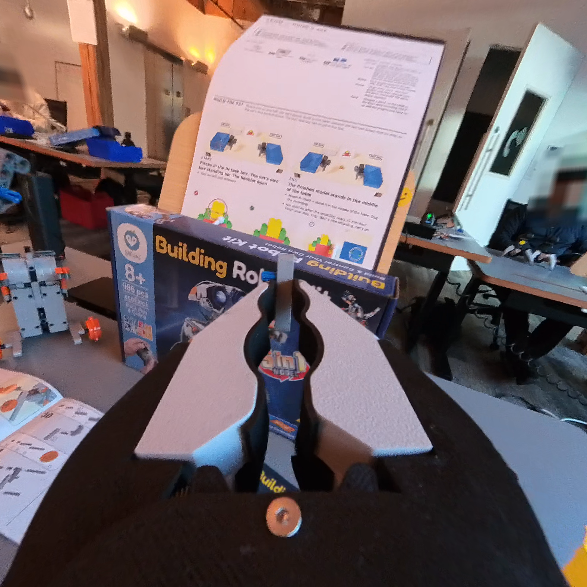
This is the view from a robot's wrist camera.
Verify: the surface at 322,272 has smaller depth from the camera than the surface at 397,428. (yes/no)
No
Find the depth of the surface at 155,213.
35.1 centimetres
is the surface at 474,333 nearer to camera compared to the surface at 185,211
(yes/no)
No
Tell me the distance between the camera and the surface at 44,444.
29.7 centimetres
